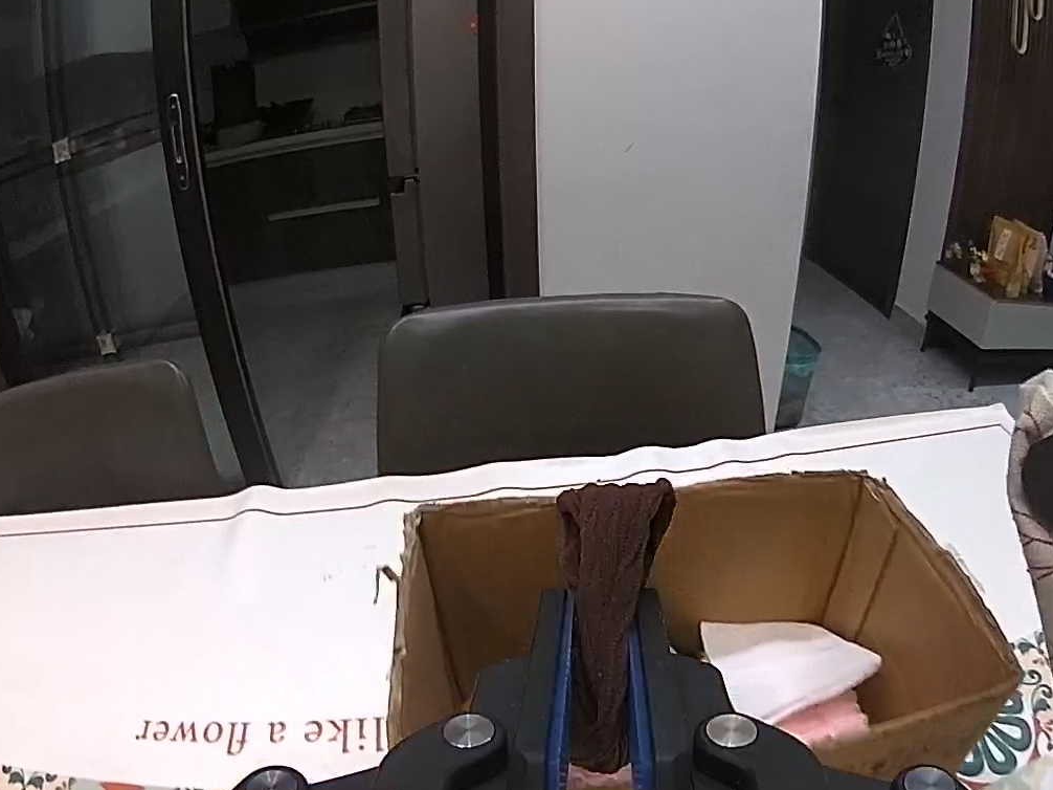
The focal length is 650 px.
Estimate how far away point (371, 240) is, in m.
2.997
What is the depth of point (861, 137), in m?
2.755
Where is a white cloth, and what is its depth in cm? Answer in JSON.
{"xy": [782, 671], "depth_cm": 31.5}
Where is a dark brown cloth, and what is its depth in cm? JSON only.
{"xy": [613, 528], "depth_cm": 11.9}
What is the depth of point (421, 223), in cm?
143.6
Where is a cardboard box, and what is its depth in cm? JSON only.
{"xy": [834, 552], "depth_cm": 34.1}
